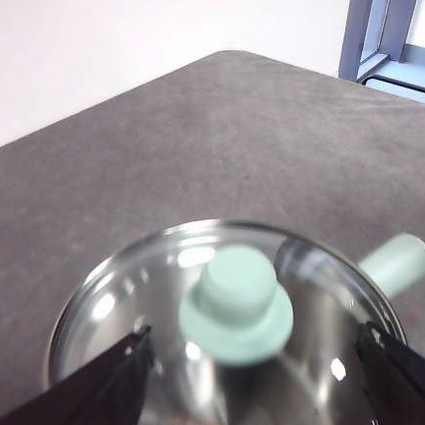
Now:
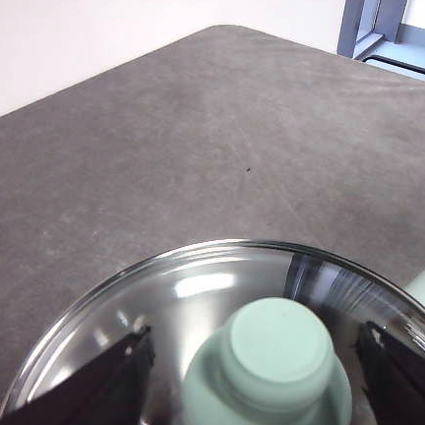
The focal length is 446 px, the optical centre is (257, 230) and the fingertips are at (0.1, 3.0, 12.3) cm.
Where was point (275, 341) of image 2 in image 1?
[236, 270]
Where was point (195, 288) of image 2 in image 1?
[191, 257]
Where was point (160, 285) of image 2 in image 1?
[161, 257]
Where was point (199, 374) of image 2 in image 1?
[190, 301]
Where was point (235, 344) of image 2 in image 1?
[210, 272]
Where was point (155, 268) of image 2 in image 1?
[157, 242]
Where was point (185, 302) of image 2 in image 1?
[184, 267]
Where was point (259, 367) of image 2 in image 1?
[225, 284]
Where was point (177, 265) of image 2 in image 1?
[175, 240]
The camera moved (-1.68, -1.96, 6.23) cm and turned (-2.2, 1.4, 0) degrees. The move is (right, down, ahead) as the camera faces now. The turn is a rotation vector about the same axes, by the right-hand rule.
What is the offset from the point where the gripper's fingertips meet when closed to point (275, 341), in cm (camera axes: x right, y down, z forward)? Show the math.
Match in image 1: (236, 270)
Lens distortion: small
Without the rotation = (236, 270) rotated by (2.2, -1.4, 0) degrees = (225, 253)
Shift in y = 253 - 341 = -88 px
Pixels from centre = 253 - 230 = 23 px
Depth = (focal length * move down - pixels from centre * move ahead) / shift = (446 * (-1.96) - 23 * 6.23) / (-88) = (-874.16 - 143.29) / (-88) = -1017.45 / (-88) = 11.6 cm
Right of the camera = (x - centre x) * depth / focal length = (275 - 257) * 11.6 / 446 = 0.5 cm
Down from the camera = (y - centre y) * depth / focal length = (341 - 230) * 11.6 / 446 = 2.9 cm
From the fingertips = (right, down, depth) - fingertips = (0.5, 2.9, 11.6) - (0.1, 3.0, 12.3) = (0.4, -0.1, -0.7) cm
Between the fingers? yes
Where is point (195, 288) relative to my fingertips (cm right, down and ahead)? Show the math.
Match in image 1: (191, 257)
Lens distortion: small
Without the rotation = (191, 257) rotated by (2.2, -1.4, 0) degrees = (180, 240)
Shift in y = 240 - 288 = -48 px
Pixels from centre = 240 - 230 = 10 px
Depth = (focal length * move down - pixels from centre * move ahead) / shift = (446 * (-1.96) - 10 * 6.23) / (-48) = (-874.16 - 62.3) / (-48) = -936.46 / (-48) = 19.5 cm
Right of the camera = (x - centre x) * depth / focal length = (195 - 257) * 19.5 / 446 = -2.7 cm
Down from the camera = (y - centre y) * depth / focal length = (288 - 230) * 19.5 / 446 = 2.5 cm
From the fingertips = (right, down, depth) - fingertips = (-2.7, 2.5, 19.5) - (0.1, 3.0, 12.3) = (-2.8, -0.5, 7.2) cm
Between the fingers? no
